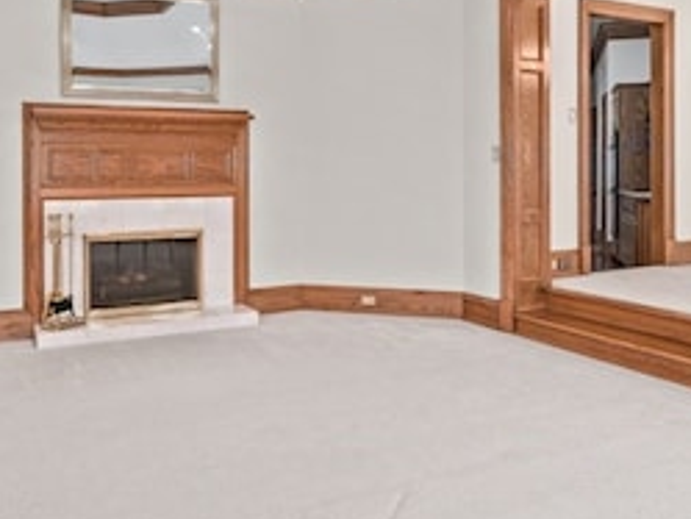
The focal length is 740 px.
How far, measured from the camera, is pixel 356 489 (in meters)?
2.72

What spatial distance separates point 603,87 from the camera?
9.76 m

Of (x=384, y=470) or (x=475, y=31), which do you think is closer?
(x=384, y=470)

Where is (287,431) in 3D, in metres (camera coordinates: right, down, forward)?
(-0.26, 0.72, 3.31)

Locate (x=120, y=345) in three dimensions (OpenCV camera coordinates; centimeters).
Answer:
(-149, 54, 495)

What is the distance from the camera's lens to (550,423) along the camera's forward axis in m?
3.43

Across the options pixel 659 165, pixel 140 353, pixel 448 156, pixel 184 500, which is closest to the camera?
pixel 184 500

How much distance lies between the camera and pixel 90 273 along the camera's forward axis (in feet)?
17.1

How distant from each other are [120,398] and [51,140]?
211 cm

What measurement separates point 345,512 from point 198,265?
337cm

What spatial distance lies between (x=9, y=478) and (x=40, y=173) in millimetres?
2698

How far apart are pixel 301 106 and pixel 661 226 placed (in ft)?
11.9

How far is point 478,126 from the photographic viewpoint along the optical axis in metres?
5.41

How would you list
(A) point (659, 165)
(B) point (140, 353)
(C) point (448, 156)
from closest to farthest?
(B) point (140, 353) → (C) point (448, 156) → (A) point (659, 165)

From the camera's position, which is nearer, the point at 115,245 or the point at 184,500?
the point at 184,500

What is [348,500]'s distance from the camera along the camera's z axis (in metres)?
2.63

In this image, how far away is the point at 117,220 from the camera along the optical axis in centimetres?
527

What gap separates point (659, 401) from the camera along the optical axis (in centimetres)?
378

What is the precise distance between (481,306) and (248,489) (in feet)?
10.3

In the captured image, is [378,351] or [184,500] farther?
[378,351]

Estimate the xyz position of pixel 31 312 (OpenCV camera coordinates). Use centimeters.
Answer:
(-213, 33, 503)

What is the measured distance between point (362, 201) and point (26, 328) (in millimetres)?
2602

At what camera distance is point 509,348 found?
484 centimetres
